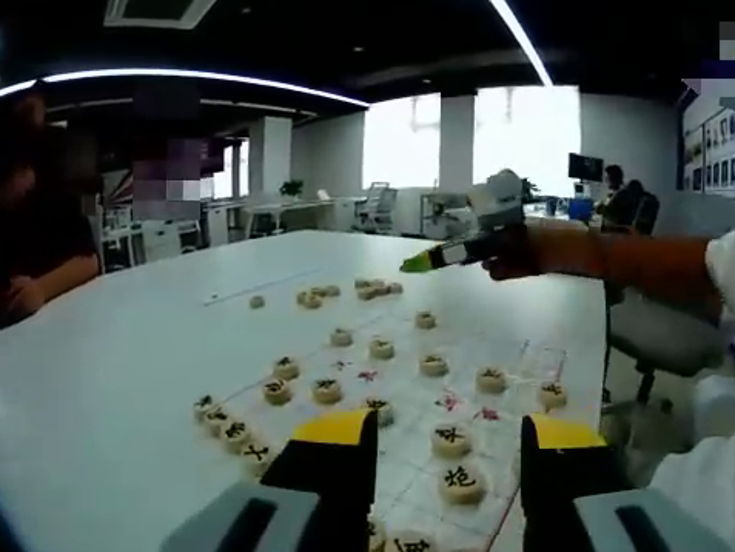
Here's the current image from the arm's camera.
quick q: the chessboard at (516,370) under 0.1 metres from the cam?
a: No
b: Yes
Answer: a: No
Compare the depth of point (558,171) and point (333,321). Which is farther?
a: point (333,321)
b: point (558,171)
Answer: b: point (558,171)
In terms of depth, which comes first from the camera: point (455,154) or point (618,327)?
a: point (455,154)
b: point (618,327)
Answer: b: point (618,327)
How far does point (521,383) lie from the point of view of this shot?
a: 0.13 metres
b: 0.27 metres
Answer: b: 0.27 metres
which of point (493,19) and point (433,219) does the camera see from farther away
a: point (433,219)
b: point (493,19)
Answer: a: point (433,219)
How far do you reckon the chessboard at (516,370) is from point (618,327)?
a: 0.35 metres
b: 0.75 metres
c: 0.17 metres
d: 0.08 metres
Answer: b: 0.75 metres
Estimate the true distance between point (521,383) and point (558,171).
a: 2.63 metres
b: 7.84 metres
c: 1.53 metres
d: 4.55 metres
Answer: d: 4.55 metres
